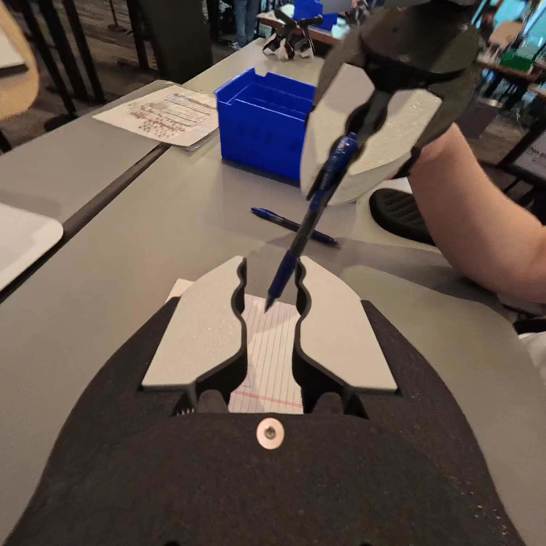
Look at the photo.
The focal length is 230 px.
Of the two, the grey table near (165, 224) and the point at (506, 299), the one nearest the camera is the grey table near (165, 224).
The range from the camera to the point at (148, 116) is 47.6 centimetres.
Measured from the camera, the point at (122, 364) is 6.7 centimetres away.
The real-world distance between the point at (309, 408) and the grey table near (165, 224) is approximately 27.6 centimetres.
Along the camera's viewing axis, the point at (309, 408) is 20.5 centimetres out.
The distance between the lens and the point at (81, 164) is 34.9 centimetres.
